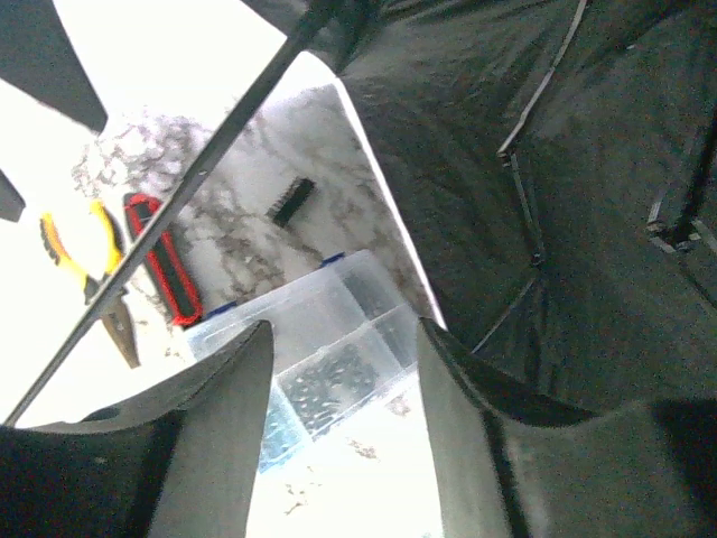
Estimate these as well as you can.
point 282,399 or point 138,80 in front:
point 282,399
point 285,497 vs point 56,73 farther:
point 285,497
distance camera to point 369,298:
424 mm
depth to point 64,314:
357 mm
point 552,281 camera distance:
368 mm
